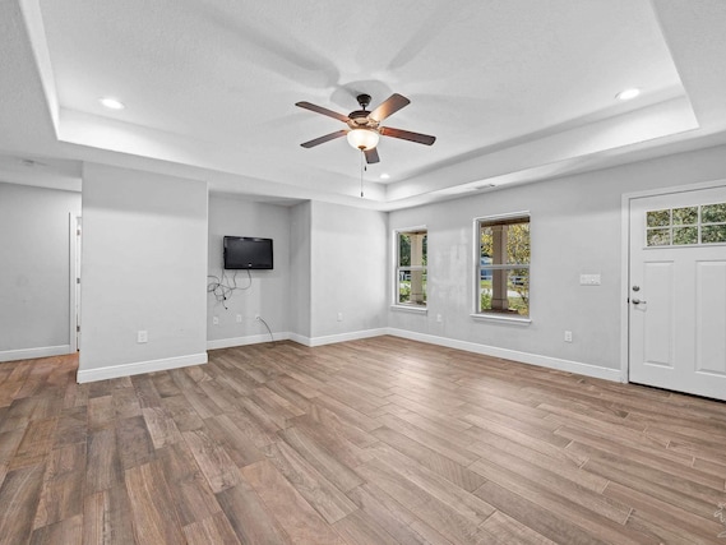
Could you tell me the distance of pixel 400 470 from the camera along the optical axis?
2105 mm

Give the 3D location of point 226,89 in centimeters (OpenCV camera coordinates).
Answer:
(-112, -150, 288)

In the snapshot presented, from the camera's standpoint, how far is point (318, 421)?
2803 millimetres

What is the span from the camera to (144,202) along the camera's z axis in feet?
13.9

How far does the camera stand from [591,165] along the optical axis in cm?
371

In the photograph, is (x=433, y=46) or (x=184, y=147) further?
(x=184, y=147)

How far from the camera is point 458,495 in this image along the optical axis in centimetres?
185

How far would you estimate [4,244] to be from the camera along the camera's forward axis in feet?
15.5

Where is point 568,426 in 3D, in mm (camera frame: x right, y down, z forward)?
(1622, 1217, 2631)

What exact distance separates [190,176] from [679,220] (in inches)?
218

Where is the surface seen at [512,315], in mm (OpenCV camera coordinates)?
(2176, 632, 4888)

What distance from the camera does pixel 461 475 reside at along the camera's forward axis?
6.68ft

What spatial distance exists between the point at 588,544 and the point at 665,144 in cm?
341

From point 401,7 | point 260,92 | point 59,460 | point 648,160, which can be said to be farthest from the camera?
point 648,160

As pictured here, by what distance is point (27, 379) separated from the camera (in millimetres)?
3946

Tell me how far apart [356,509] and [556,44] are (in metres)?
3.03

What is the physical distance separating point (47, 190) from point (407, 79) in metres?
5.28

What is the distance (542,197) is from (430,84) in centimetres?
250

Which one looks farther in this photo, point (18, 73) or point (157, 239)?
point (157, 239)

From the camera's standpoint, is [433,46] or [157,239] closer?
[433,46]

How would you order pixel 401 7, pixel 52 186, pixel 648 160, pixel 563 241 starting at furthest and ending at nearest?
1. pixel 52 186
2. pixel 563 241
3. pixel 648 160
4. pixel 401 7

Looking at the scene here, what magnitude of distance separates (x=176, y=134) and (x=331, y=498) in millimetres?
3883

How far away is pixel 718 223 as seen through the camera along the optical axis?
311cm
